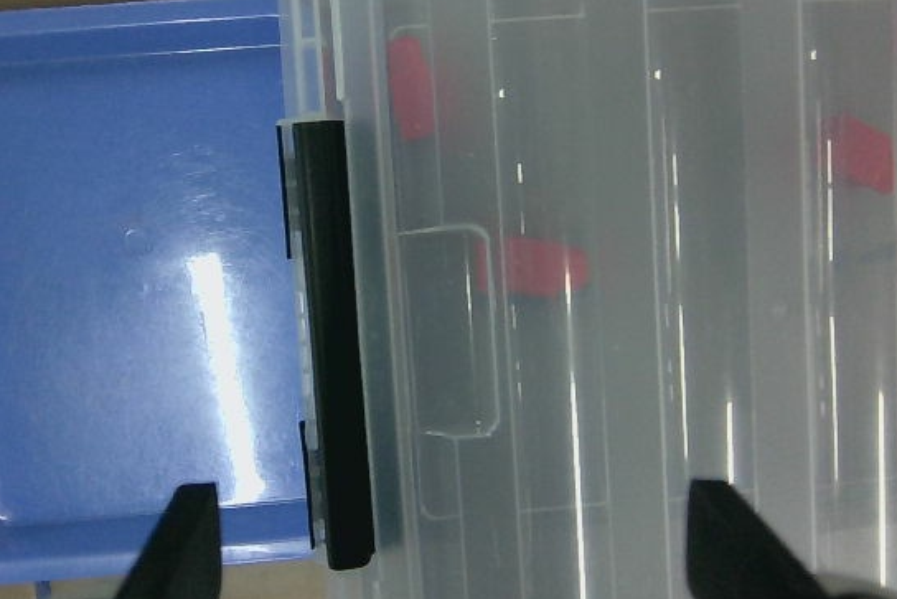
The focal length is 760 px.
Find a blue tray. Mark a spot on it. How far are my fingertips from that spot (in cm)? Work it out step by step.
Where the fingertips would meet: at (457, 488), depth: about 16.0 cm
Blue tray: at (94, 294), depth: about 46.7 cm
Forward = object depth - fingertip depth = 46.7 - 16.0 = 30.7 cm
Right of the fingertips: about -19.9 cm
Down from the fingertips: about -0.7 cm
Total distance = sqrt(forward^2 + right^2 + down^2) = sqrt(30.7^2 + (-19.9)^2 + (-0.7)^2) = 36.6 cm
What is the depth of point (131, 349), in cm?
47.0
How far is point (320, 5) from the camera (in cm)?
29.7
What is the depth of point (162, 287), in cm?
46.8
